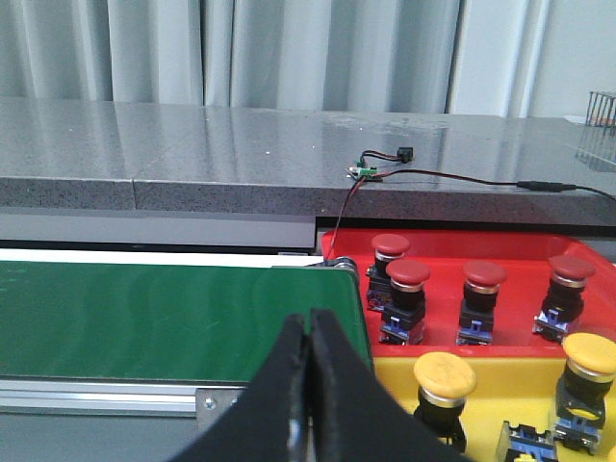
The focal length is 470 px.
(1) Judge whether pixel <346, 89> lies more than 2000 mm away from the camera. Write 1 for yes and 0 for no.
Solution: 0
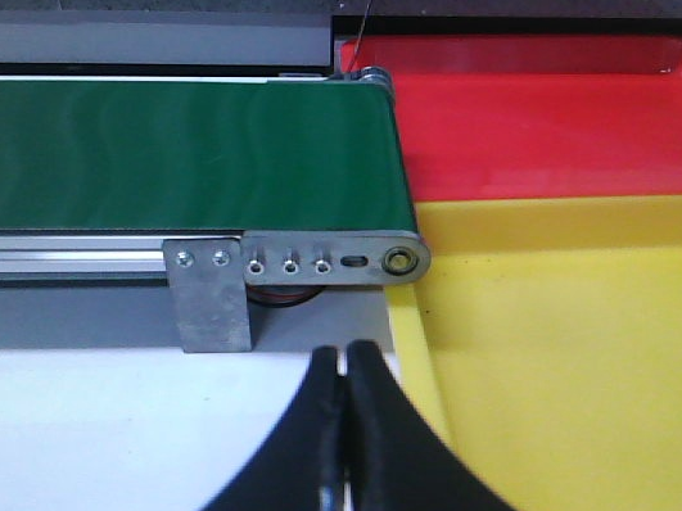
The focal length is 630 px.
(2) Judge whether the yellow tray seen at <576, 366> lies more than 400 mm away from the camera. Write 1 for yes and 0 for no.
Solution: 0
